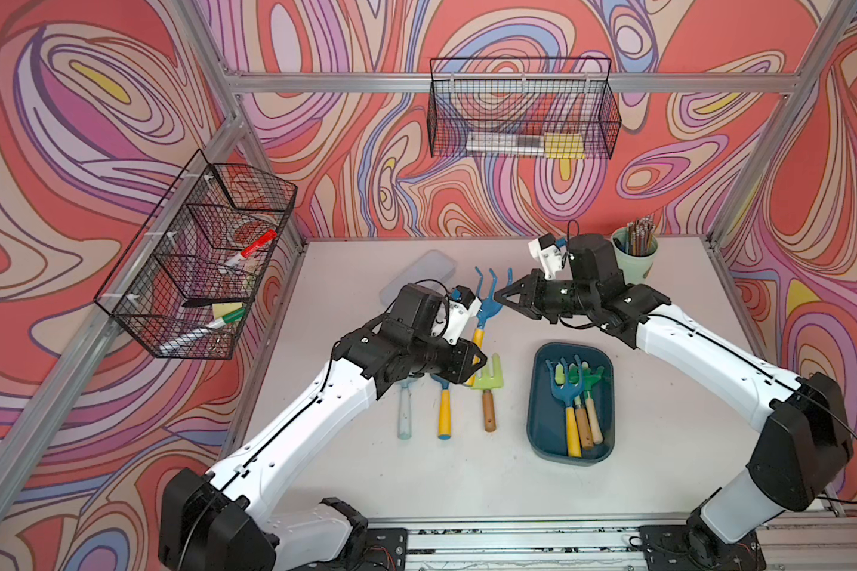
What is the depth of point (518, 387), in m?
0.946
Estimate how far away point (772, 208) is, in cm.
104.2
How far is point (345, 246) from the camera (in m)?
1.255
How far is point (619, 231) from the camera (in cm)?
104.0
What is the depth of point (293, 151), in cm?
104.9
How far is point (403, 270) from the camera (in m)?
1.146
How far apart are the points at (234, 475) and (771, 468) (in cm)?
54.3
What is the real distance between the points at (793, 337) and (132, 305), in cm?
124.0
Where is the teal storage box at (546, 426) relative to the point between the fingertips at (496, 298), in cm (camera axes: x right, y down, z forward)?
10.2, 25.8, 8.9
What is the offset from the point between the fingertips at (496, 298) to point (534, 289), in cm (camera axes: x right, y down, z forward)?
5.8, -1.9, -9.3
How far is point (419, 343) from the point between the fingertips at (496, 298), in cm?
19.4
